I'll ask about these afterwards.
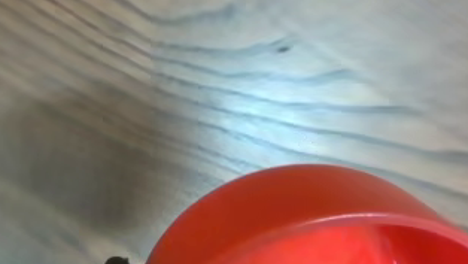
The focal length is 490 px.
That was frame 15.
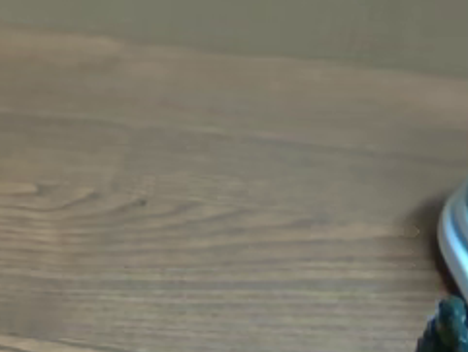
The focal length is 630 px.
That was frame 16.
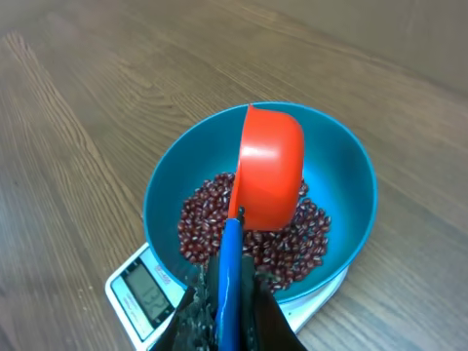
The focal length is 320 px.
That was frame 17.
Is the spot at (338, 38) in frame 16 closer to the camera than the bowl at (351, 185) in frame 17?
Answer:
no
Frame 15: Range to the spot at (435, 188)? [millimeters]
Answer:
254 millimeters
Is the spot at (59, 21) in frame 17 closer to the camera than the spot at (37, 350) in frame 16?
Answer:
no
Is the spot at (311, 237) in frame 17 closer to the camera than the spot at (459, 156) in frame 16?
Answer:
yes
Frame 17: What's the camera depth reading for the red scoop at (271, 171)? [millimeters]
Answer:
139 millimeters
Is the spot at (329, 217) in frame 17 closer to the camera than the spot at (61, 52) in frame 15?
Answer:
no
